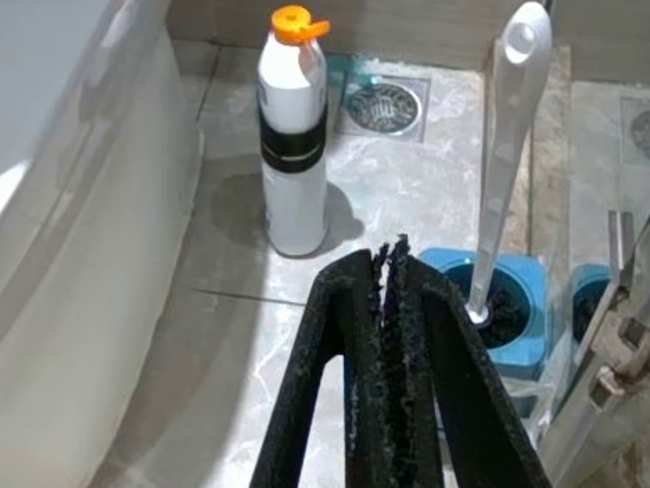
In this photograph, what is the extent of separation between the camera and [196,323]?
31.81 inches

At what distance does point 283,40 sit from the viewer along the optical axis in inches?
25.93

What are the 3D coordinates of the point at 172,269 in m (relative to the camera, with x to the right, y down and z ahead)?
(-0.143, 0.025, 0.836)

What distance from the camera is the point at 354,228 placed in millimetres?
862

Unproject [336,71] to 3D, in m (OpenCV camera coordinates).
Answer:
(0.011, -0.187, 1.002)

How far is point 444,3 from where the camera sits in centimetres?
93.8

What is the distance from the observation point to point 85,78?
1.391ft

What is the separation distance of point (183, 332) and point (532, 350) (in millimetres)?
335

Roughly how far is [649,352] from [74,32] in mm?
327

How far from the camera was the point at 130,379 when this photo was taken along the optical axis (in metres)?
0.769

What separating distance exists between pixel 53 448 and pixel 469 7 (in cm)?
59.4

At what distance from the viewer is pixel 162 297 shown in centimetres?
82.1

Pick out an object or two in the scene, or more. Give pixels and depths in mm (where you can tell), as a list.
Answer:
- toilet brush (507, 157)
- white bottle (291, 137): 709 mm

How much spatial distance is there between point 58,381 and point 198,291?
219 mm

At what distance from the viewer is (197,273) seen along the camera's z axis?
0.841 meters
